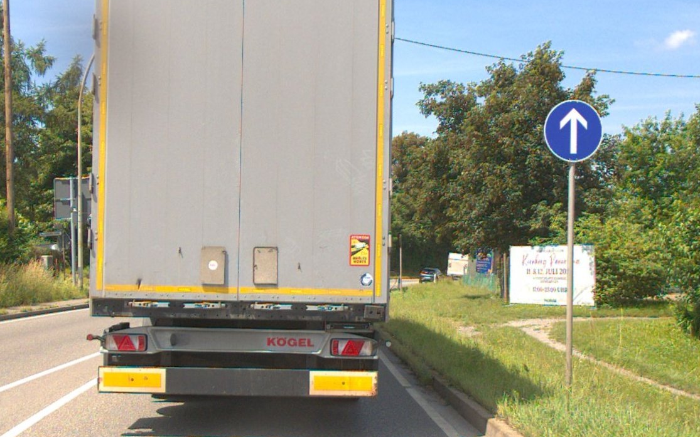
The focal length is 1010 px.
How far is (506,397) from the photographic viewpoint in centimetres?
938

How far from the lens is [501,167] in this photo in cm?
3549

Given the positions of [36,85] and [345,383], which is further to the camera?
[36,85]

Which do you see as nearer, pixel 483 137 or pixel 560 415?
pixel 560 415

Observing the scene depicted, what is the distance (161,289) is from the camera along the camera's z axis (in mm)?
8445

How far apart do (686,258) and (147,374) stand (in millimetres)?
13941

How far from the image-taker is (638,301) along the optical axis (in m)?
30.7

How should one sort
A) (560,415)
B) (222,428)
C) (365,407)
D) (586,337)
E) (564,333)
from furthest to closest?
(564,333) → (586,337) → (365,407) → (222,428) → (560,415)

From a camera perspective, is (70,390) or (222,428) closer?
(222,428)

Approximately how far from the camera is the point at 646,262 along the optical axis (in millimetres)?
30050

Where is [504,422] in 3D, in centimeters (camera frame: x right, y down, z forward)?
(135, 170, 894)

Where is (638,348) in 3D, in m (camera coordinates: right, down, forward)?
(5.32, 2.32, 19.12)

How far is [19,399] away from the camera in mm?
10635

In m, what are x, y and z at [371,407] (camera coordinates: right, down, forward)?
(0.23, 1.91, 10.72)

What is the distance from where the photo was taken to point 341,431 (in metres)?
8.95

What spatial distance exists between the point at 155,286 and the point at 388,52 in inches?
107

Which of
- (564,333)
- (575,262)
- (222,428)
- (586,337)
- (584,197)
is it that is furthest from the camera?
(584,197)

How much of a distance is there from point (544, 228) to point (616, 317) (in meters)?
9.44

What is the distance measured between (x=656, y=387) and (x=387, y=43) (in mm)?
7249

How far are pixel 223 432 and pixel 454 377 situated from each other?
3892 millimetres

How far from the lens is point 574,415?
8437mm

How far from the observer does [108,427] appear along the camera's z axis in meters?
8.93

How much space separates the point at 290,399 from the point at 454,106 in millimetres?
34440
